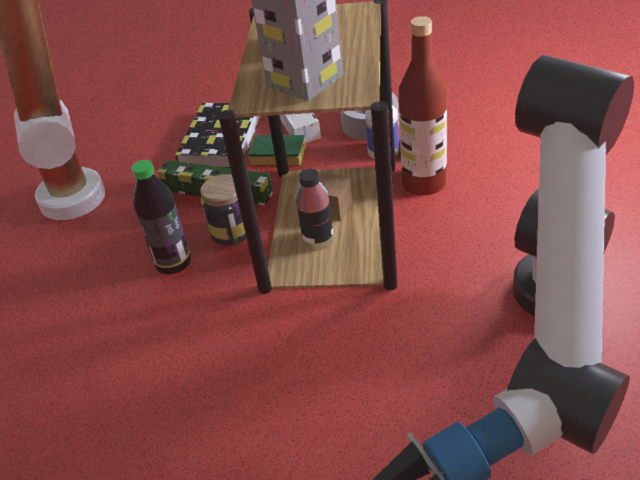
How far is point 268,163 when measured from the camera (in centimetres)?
140.0

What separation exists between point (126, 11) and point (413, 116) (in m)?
1.09

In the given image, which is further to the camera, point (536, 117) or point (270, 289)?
point (270, 289)

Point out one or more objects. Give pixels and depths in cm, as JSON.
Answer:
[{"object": "jar", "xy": [222, 210], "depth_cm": 119.4}]

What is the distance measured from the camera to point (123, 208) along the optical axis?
4.447 feet

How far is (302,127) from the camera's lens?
55.95 inches

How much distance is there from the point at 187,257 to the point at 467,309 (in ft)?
1.47

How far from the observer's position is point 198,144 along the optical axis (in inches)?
56.26

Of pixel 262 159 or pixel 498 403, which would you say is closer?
pixel 498 403

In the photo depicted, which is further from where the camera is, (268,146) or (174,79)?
(174,79)

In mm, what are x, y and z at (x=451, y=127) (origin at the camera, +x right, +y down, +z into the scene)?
(248, -212, 1433)

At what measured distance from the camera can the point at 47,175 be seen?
1.31 meters

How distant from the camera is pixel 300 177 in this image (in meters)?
1.14

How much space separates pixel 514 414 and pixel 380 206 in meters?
0.36

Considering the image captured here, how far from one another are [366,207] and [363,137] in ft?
0.67

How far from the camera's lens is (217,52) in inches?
68.99

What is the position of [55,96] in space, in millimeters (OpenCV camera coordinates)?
(-431, -234, 1238)

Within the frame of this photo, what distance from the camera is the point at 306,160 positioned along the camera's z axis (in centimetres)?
140.4
